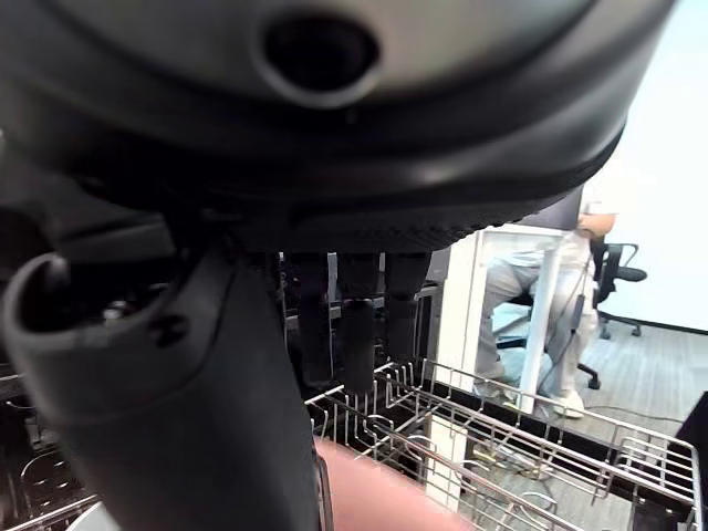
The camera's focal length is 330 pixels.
1. What depth would a depth sensor at the camera report for the spot at column 125, row 376?
Options: 7.0 centimetres | 3.3 centimetres | 4.8 centimetres | 2.2 centimetres
4.8 centimetres
2. What depth would a depth sensor at the camera report for the spot at column 70, row 274?
Options: 2.5 centimetres | 1.3 centimetres | 5.1 centimetres
5.1 centimetres
3. What depth would a depth sensor at the camera report for the spot at column 553, row 34?
Options: 14.6 centimetres | 26.0 centimetres | 4.6 centimetres | 8.1 centimetres
4.6 centimetres
4. What depth would a depth sensor at the camera report for the spot at column 258, row 330?
Options: 6.5 centimetres | 3.9 centimetres
6.5 centimetres
